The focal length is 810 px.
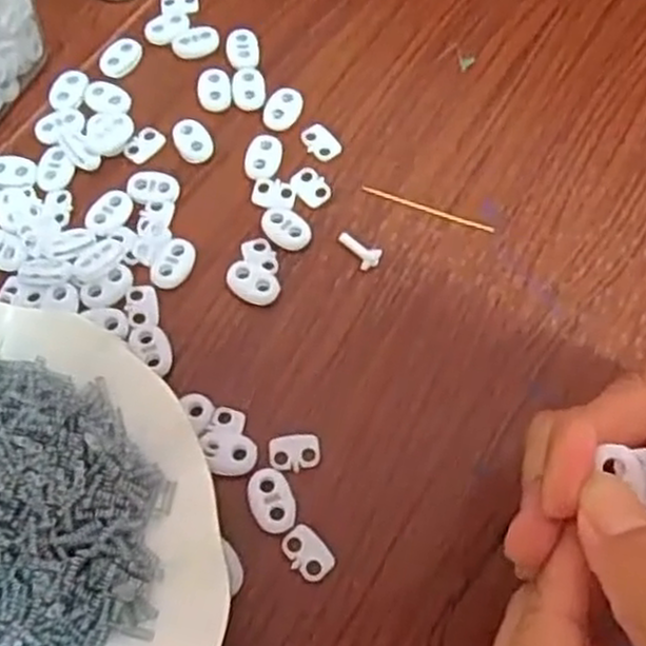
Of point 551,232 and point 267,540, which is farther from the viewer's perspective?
point 551,232

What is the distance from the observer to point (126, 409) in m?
0.295

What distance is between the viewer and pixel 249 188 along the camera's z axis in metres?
0.351

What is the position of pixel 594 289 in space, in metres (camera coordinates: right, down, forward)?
(0.112, -0.014, 0.337)

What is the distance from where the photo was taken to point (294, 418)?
312 millimetres

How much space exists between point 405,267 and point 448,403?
0.060m

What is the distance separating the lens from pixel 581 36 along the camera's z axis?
1.274 feet

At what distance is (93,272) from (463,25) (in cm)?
21.5

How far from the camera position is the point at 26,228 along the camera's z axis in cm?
33.4

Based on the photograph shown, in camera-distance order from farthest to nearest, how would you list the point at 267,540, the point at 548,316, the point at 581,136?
the point at 581,136 > the point at 548,316 > the point at 267,540

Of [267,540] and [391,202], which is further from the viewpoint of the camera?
[391,202]

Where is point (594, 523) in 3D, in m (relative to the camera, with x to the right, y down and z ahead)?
(0.066, 0.048, 0.203)

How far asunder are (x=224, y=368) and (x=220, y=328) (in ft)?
0.058

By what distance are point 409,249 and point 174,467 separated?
13.3 centimetres

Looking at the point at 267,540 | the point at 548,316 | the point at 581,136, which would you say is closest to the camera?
the point at 267,540

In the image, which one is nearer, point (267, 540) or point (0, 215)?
point (267, 540)

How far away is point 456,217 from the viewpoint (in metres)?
0.349

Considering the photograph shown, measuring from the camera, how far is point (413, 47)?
385mm

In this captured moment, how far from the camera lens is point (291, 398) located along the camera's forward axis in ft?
1.034

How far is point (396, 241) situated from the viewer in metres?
0.344

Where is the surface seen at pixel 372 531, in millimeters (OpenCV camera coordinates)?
(18, 74, 297)

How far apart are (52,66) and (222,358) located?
0.170 m

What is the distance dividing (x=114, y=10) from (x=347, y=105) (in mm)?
129
